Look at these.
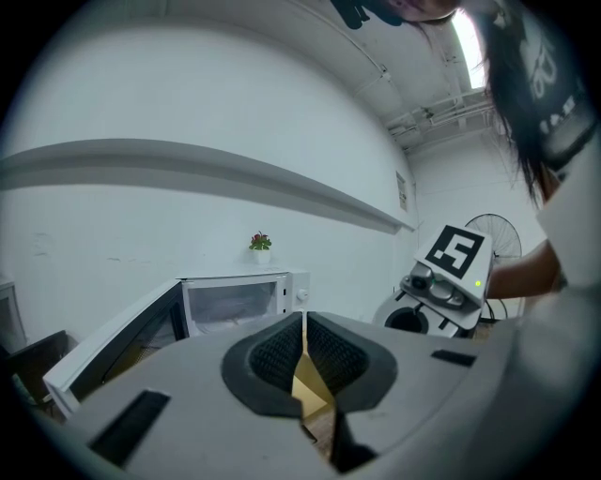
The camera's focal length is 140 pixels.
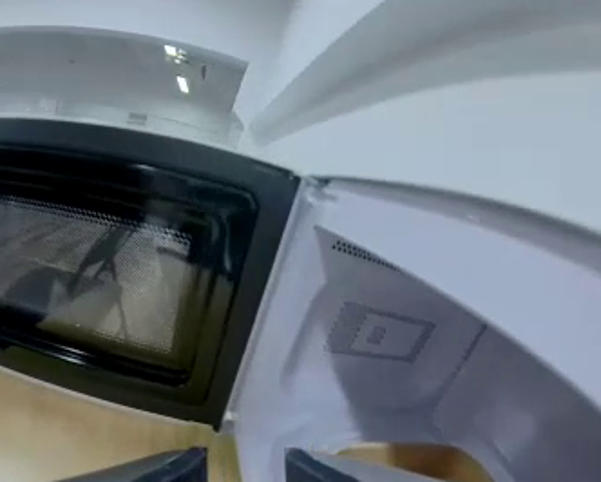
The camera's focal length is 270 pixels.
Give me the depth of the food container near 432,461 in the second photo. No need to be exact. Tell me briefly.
Roughly 171mm from the viewpoint.
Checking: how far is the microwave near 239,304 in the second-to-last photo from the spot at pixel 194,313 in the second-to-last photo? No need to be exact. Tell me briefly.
That's roughly 201mm.
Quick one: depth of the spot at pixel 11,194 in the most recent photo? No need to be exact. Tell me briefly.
It's 149mm away.
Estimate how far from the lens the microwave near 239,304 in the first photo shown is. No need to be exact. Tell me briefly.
I'd estimate 591mm.
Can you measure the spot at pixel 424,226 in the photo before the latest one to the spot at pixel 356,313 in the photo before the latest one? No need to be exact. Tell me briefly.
They're about 2160mm apart.
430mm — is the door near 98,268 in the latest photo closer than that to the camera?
Yes
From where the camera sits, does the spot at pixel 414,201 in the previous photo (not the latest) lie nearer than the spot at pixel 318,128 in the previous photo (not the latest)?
No
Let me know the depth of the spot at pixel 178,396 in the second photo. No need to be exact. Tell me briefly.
That's 198mm.
